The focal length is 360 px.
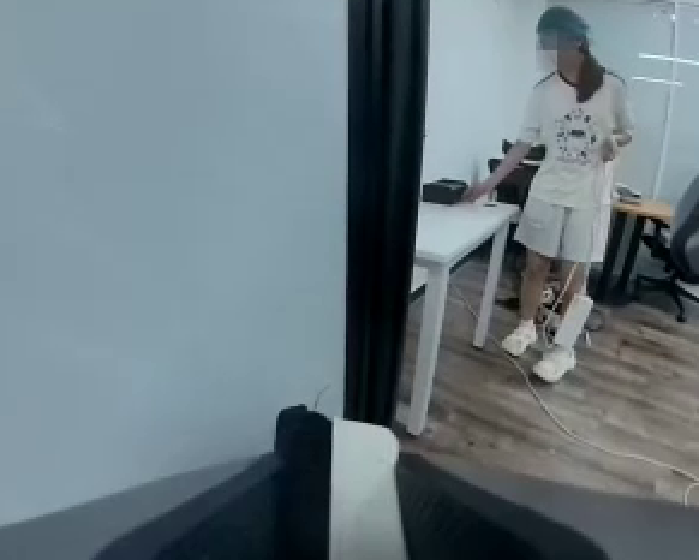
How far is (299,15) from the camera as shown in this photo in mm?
99

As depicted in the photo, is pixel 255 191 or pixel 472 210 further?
pixel 472 210

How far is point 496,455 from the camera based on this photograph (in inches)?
50.56

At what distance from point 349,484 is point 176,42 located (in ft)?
0.416

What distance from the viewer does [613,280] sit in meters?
2.679

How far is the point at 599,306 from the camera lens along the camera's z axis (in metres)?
2.369

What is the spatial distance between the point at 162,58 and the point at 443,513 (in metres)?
0.127

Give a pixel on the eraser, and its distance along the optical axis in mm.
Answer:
(349, 534), 93 mm

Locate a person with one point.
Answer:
(570, 181)

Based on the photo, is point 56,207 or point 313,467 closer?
point 56,207

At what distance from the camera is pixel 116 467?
88 millimetres

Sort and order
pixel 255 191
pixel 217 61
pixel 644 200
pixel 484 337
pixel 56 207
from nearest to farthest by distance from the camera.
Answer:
pixel 56 207, pixel 217 61, pixel 255 191, pixel 484 337, pixel 644 200

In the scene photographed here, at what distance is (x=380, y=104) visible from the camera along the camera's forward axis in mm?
141

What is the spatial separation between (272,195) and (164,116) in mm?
43

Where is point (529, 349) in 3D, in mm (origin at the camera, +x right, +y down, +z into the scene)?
(1013, 390, 1916)

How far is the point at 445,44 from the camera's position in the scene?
189.4 cm

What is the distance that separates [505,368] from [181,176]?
6.375 feet

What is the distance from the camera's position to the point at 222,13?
0.259 feet

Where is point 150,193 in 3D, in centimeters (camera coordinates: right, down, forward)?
(-4.8, -2.1, 8.0)
